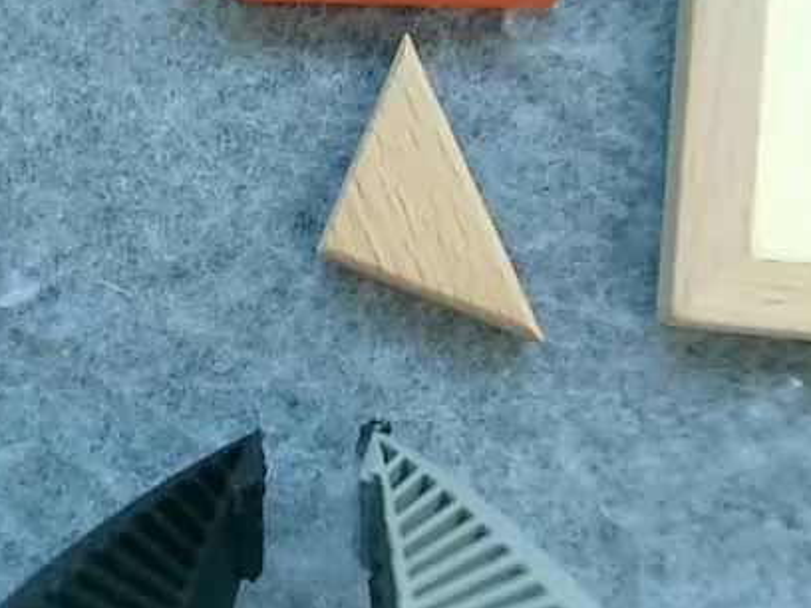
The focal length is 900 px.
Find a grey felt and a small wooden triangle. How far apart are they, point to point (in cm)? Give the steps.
Grey felt: at (0, 181), depth: about 14.9 cm
Small wooden triangle: at (410, 225), depth: about 12.9 cm
Difference across the image: about 6.6 cm
Depth difference = 14.9 - 12.9 = 2.0 cm
Total distance = sqrt(difference across the image^2 + depth difference^2) = sqrt(6.6^2 + 2.0^2) = 6.9 cm
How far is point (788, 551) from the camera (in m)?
0.125
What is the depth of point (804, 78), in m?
0.129
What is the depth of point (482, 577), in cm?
9.7
